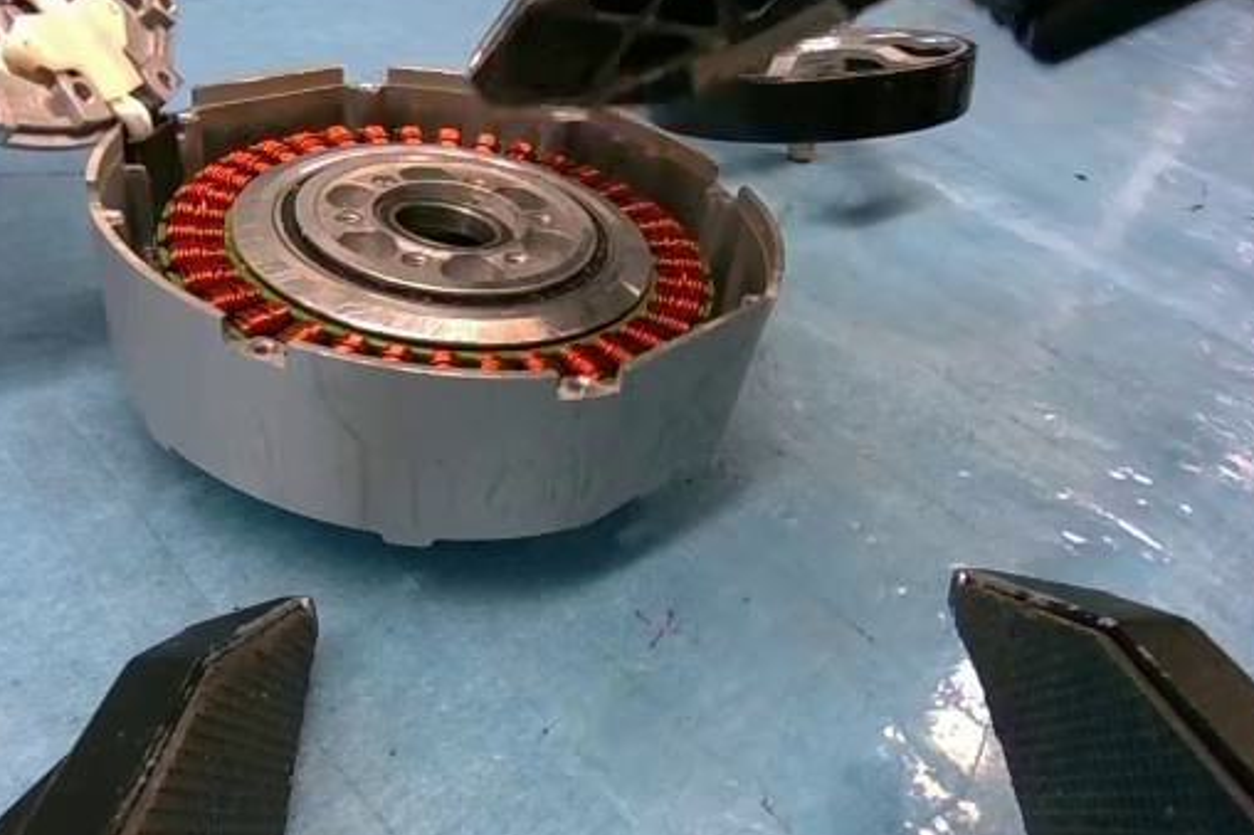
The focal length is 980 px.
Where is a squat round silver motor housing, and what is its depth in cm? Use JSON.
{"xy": [401, 453], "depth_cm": 11.1}
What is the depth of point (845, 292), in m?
0.212
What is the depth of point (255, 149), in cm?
15.1
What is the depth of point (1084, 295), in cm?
23.5
